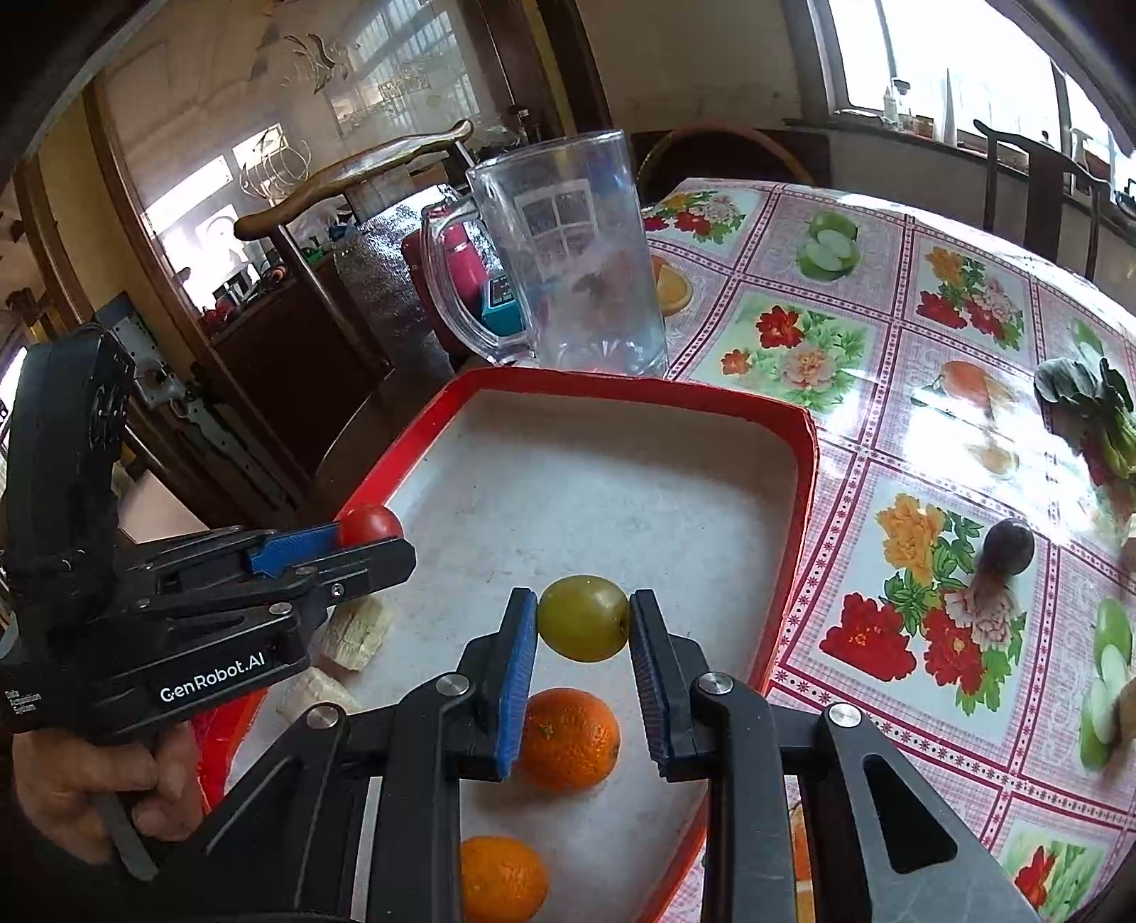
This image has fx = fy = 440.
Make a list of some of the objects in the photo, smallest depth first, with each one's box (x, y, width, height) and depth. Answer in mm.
- beige food chunk: [321, 594, 73, 76]; 166 mm
- clear glass mug: [422, 131, 245, 245]; 178 mm
- white tray with red rim: [345, 368, 471, 555]; 192 mm
- wooden chair: [233, 119, 241, 262]; 448 mm
- wooden chair: [637, 124, 179, 80]; 1165 mm

